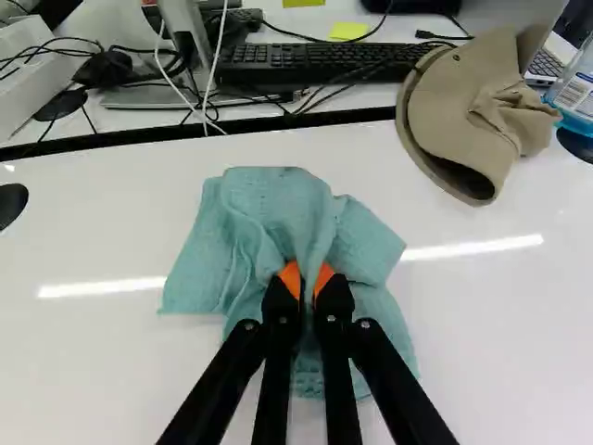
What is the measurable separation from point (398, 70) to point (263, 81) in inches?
8.93

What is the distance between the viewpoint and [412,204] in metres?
0.263

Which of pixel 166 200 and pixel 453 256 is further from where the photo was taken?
pixel 166 200

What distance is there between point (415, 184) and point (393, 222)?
70 millimetres

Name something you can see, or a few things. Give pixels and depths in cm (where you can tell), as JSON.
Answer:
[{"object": "keyboard", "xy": [321, 67], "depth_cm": 35.4}, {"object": "beige cap", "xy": [473, 111], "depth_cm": 30.5}, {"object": "green towel", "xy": [269, 217]}]

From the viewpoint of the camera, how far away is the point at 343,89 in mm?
359

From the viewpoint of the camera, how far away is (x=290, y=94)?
0.350 metres

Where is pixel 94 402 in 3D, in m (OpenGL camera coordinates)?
(-0.161, -0.132, -0.162)

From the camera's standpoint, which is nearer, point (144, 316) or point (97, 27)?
point (144, 316)

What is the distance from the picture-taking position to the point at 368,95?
1.209 feet

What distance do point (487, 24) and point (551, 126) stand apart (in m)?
0.319

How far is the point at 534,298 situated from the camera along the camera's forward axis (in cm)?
20.5

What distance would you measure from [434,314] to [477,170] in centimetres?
16.6

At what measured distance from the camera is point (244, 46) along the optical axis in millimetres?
395

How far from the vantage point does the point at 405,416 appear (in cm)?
8.3

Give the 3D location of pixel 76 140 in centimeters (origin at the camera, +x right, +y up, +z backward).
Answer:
(-33.5, 13.2, -31.4)

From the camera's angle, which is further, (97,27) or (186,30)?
(97,27)

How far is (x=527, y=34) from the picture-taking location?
33.5 centimetres
